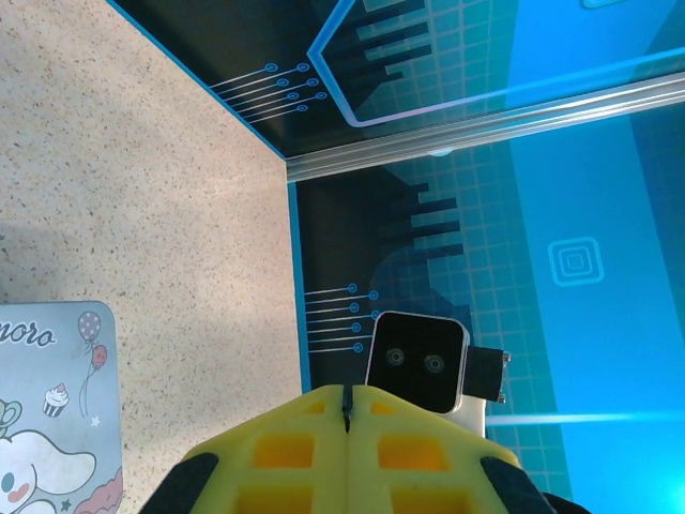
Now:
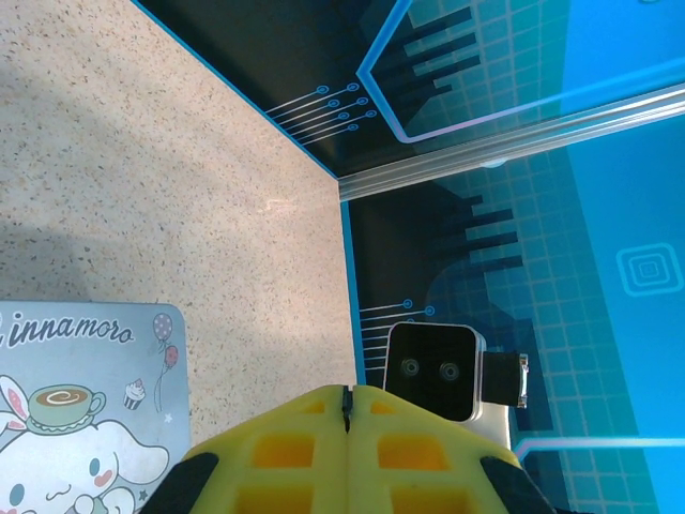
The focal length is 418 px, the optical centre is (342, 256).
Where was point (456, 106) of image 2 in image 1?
[406, 93]
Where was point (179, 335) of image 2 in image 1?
[108, 333]
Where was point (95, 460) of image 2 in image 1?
[9, 475]
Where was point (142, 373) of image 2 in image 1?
[65, 376]
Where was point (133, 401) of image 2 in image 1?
[54, 407]
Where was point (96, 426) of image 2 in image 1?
[10, 439]
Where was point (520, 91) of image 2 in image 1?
[469, 83]
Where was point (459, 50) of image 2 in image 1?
[411, 38]
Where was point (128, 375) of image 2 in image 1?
[49, 380]
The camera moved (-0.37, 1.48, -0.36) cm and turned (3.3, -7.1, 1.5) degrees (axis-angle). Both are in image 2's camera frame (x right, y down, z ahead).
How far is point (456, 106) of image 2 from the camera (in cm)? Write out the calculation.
In image 1: (406, 93)
Lens distortion: small
Corrected for the turn = (406, 93) rotated by (-3.3, 7.1, -1.5) degrees = (454, 114)
Shift in y = 114 - 106 = 8 px, too small to triangulate
Estimated depth ~ 65.6 cm
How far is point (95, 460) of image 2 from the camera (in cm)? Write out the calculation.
In image 1: (9, 475)
Lens distortion: small
Corrected for the turn = (9, 475) rotated by (-3.3, 7.1, -1.5) degrees = (83, 494)
Shift in y = 494 - 460 = 34 px
Pixels from centre = 494 - 256 = 238 px
Depth = (focal length * move down - pixels from centre * move ahead) / shift = (418 * 1.48 - 238 * (-0.36)) / 34 = (618.64 - (-85.68)) / 34 = 704.32 / 34 = 20.7 cm
